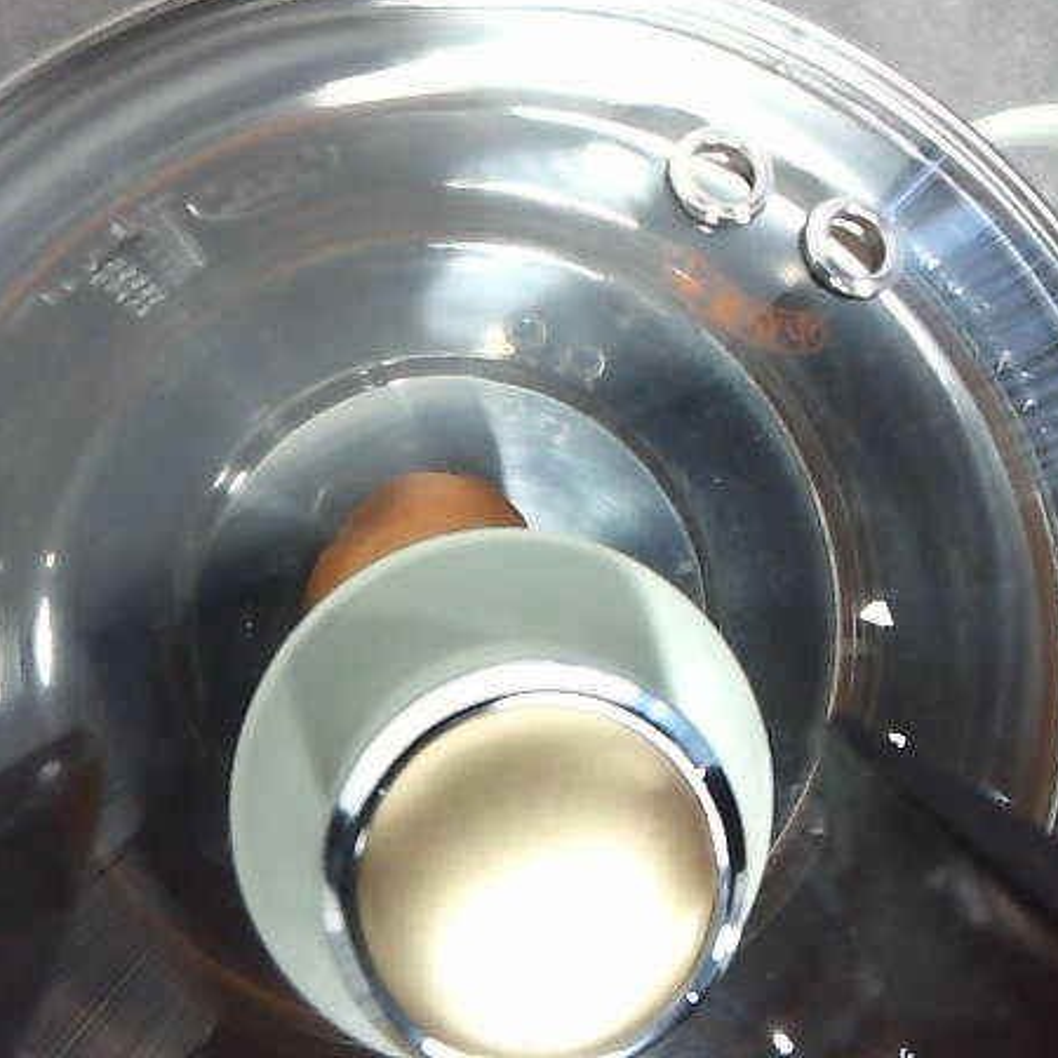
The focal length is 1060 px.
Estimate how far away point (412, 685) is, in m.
0.116
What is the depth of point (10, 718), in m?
0.223
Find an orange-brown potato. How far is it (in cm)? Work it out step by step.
Pixel: (429, 504)
Edges: (319, 555), (495, 488)
Size in the image = √((495 - 319)² + (555 - 488)²) = 188 px
Actual size ≈ 4.3 cm
Distance = focal length × actual size / size in the image = 1060 × 4.3 / 188 = 24.2 cm
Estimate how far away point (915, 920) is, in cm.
10.2
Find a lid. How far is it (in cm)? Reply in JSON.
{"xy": [711, 182], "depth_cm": 16.6}
